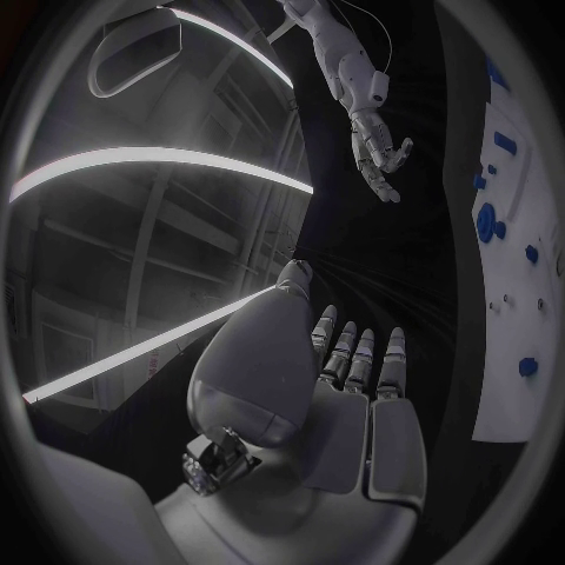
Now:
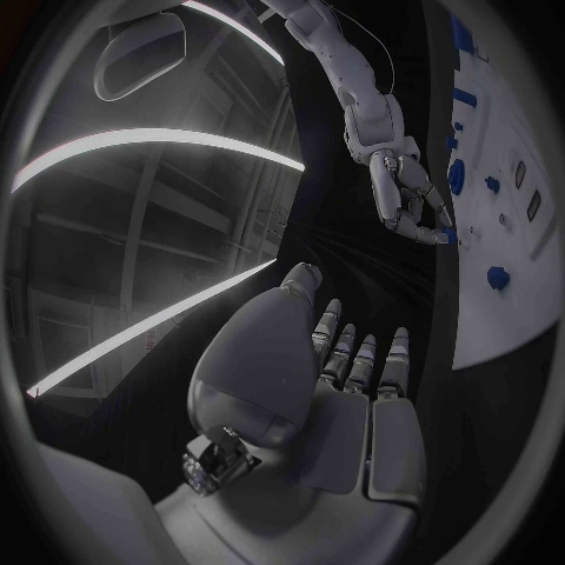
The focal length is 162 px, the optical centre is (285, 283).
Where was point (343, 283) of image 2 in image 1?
[353, 313]
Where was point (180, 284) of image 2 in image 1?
[186, 303]
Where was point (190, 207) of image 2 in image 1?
[198, 227]
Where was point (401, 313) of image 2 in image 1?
[414, 345]
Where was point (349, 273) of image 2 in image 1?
[359, 303]
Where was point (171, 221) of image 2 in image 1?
[179, 240]
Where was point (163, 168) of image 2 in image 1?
[172, 187]
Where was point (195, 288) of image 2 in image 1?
[202, 308]
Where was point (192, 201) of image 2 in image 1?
[200, 221]
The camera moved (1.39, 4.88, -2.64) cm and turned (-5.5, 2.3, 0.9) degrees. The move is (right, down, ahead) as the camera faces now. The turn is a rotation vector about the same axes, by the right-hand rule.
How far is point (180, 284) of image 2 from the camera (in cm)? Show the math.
In image 1: (186, 303)
Lens distortion: too large to triangulate
Estimated depth ≈ 213.7 cm
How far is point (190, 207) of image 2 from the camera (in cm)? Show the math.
In image 1: (198, 227)
Lens distortion: too large to triangulate
Estimated depth ≈ 179.0 cm
